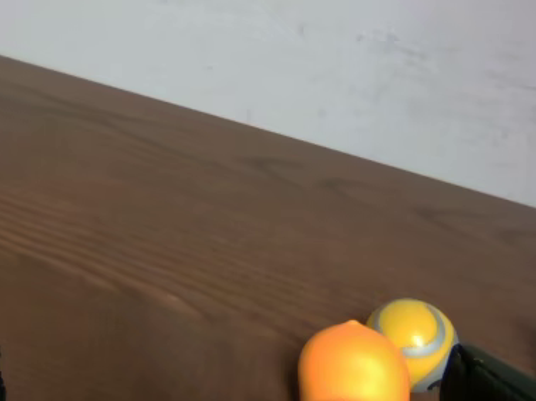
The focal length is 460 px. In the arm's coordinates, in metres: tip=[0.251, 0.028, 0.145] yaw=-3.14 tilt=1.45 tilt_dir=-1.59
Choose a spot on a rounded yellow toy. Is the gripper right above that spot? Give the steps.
Rounded yellow toy: at (416, 326)
Spot straight below the gripper: below the image
Offset right in the image ≈ 0.148 m
Offset up in the image ≈ 0.134 m
Image right, in the arm's axes = (cos(yaw), sin(yaw)) = (cos(-3.14), sin(-3.14)) = (-1.000, -0.002)
Image up, in the arm's axes = (-sin(yaw), cos(yaw)) = (0.002, -1.000)
Move = offset right × image right + offset up × image up = 0.148 × (-1.000, -0.002) + 0.134 × (0.002, -1.000) = (-0.148, -0.134) m
Target = tip + move = (0.251, 0.028) + (-0.148, -0.134) = (0.103, -0.106) m
Distance to move = √((-0.148)² + (-0.134)²) = 0.200 m
Lined up (within 0.02 m)? 0.200 ≥ 0.02, so no
